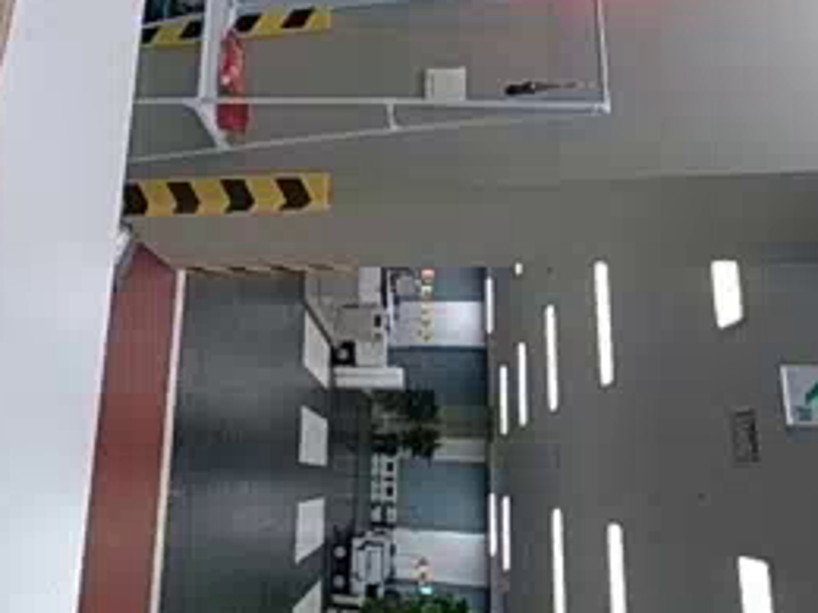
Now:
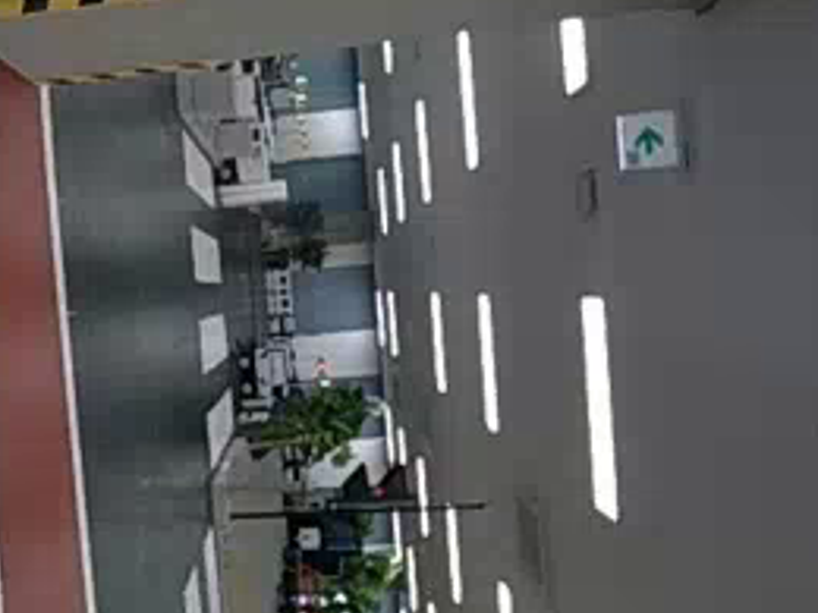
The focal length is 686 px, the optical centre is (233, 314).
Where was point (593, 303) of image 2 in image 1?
[754, 567]
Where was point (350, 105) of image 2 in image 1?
[476, 298]
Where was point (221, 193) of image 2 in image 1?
[336, 373]
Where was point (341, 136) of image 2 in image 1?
[464, 328]
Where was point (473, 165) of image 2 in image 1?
[607, 382]
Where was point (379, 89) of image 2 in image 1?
[506, 288]
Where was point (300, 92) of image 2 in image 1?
[426, 283]
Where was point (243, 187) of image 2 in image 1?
[359, 369]
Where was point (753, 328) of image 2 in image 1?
out of view
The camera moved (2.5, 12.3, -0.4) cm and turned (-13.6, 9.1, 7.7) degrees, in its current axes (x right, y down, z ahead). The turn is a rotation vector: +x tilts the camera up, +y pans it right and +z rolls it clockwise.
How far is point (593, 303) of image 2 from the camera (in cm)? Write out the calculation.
In image 1: (754, 567)
Lens distortion: small
Without the rotation = (754, 567) rotated by (13.6, -9.1, -7.7) degrees = (597, 325)
Parallax in y = 325 - 303 = 22 px
Pixels from centre = 325 - 314 = 11 px
Depth = (focal length · move down - pixels from centre · move ahead) / parallax = (686 · 12.3 - 11 · (-0.4)) / 22 = (8437.8 - (-4.4)) / 22 = 8442.2 / 22 = 383.7 cm
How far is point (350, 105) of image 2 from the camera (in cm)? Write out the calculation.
In image 1: (476, 298)
Lens distortion: small
Without the rotation = (476, 298) rotated by (13.6, -9.1, -7.7) degrees = (351, 110)
Parallax in y = 110 - 105 = 5 px, too small to triangulate
Estimated depth ≈ 1072.2 cm
